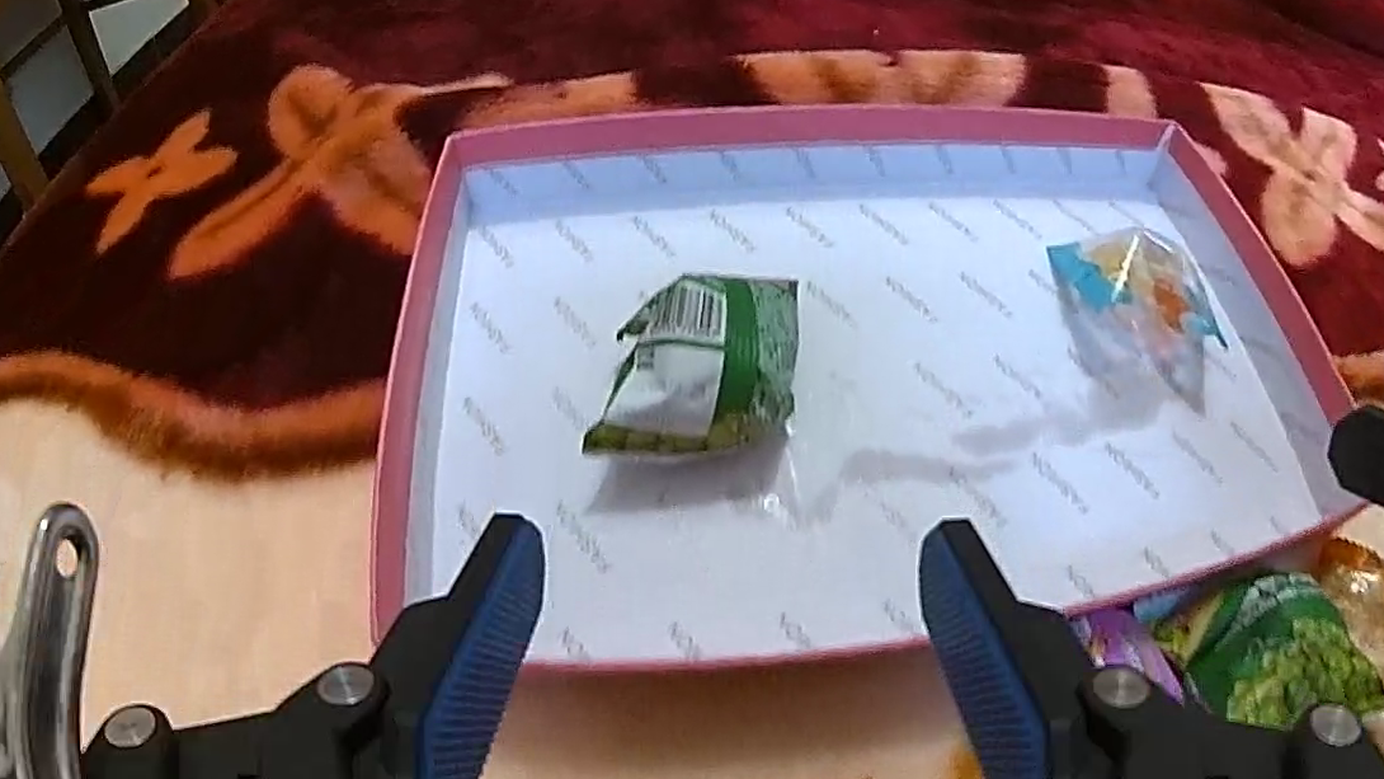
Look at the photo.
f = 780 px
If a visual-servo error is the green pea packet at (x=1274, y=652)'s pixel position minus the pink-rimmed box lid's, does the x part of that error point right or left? Right.
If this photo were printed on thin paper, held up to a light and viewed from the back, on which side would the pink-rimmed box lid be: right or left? Right.
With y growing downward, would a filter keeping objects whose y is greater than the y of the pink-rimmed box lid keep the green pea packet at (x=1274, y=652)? Yes.
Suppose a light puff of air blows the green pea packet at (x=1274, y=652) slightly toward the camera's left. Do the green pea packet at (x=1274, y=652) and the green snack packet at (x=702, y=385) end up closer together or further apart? Closer together.
